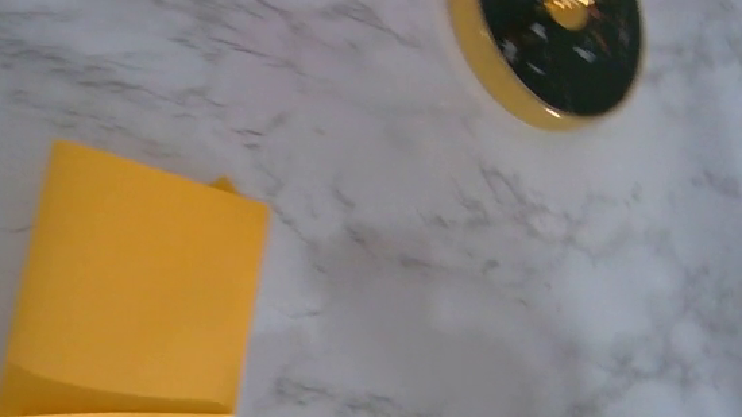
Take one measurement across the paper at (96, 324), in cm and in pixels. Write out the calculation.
True span: about 9.5 cm
Opposite edges: (17, 307), (243, 358)
Span in the image = sqrt((243 - 17)^2 + (358 - 307)^2) = 232 px
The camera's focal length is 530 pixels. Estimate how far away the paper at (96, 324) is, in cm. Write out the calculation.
Distance from the camera = focal length * true span / span in the image = 530 * 9.5 / 232 = 21.7 cm
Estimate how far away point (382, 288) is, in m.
0.279
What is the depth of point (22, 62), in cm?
21.8
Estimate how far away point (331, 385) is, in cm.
26.2
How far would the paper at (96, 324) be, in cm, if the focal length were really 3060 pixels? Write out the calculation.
Distance from the camera = focal length * true span / span in the image = 3060 * 9.5 / 232 = 125.3 cm
